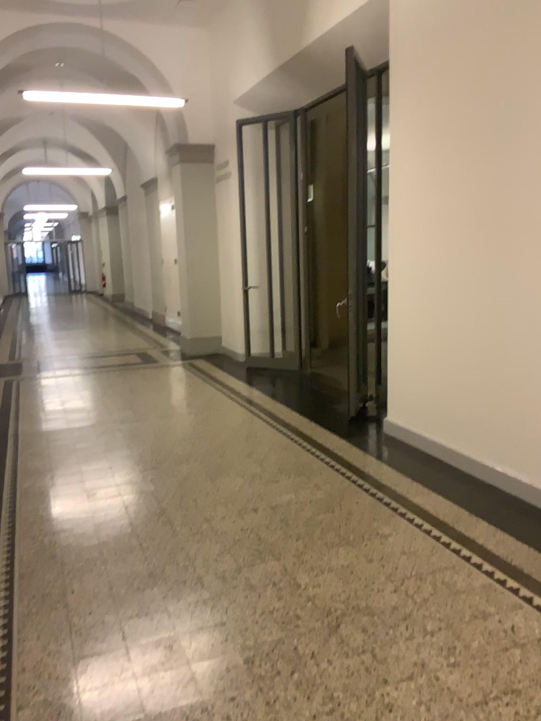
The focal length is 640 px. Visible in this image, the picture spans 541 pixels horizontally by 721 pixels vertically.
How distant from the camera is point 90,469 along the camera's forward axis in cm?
442

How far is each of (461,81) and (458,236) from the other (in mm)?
963

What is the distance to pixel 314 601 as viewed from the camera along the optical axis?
9.05ft

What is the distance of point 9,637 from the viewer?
257 cm

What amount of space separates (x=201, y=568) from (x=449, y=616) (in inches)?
45.5

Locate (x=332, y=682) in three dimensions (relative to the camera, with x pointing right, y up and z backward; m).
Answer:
(0.22, -1.14, -2.26)

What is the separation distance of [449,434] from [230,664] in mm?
2596

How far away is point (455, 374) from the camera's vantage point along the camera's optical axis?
14.2 feet

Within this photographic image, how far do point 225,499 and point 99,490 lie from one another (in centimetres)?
83

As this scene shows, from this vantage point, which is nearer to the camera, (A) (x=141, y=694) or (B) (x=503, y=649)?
(A) (x=141, y=694)

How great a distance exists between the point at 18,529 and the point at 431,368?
2923mm

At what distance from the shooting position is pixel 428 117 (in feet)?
14.3

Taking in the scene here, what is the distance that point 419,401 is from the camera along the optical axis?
4.83 metres

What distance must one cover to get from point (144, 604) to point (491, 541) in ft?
5.74

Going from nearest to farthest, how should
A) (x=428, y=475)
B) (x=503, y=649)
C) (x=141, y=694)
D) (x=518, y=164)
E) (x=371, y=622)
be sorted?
(x=141, y=694), (x=503, y=649), (x=371, y=622), (x=518, y=164), (x=428, y=475)

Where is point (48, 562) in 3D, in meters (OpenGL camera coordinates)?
(-1.10, -1.01, -3.17)

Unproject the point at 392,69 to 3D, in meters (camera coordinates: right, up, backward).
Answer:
(0.91, 2.16, -4.70)

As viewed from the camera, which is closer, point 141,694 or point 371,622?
point 141,694

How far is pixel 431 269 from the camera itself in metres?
4.51

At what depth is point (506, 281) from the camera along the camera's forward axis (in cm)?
377

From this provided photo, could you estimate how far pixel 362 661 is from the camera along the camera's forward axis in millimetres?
2361

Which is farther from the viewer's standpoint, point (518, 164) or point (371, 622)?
point (518, 164)

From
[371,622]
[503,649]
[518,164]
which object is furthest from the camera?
[518,164]
